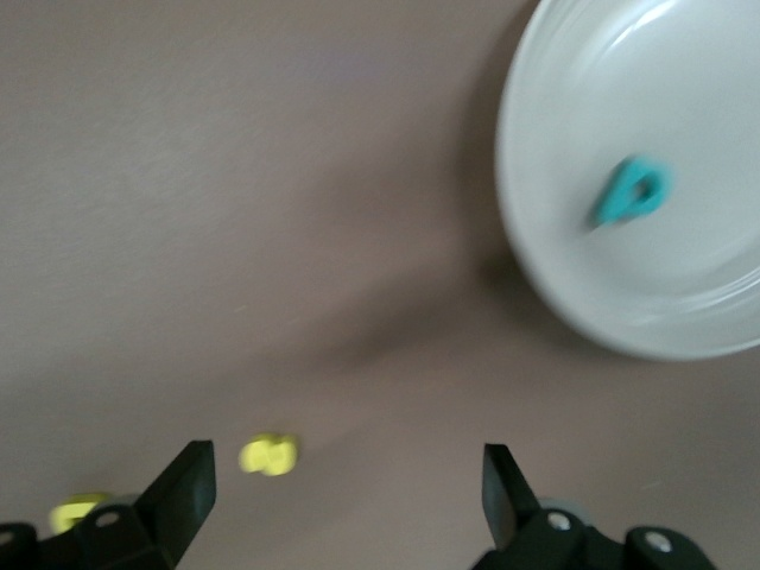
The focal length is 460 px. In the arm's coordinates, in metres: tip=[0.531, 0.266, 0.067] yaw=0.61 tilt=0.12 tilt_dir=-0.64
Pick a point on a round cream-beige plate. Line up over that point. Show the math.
Round cream-beige plate: at (665, 298)
Spot straight below the gripper: (354, 369)
Gap right in the picture: about 0.156 m
Gap up in the picture: about 0.036 m
Picture right, in the arm's axes = (cos(yaw), sin(yaw)) = (cos(0.61), sin(0.61)) = (0.820, 0.573)
Picture up, in the arm's axes = (-sin(yaw), cos(yaw)) = (-0.573, 0.820)
Move = gap right * picture right + gap up * picture up = 0.156 * (0.820, 0.573) + 0.036 * (-0.573, 0.820) = (0.107, 0.119) m
Target = tip + move = (0.531, 0.266) + (0.107, 0.119) = (0.638, 0.385) m
Length of the move = sqrt(0.107^2 + 0.119^2) = 0.160 m
Lined up to begin with (within 0.02 m)? 0.160 >= 0.02, so no
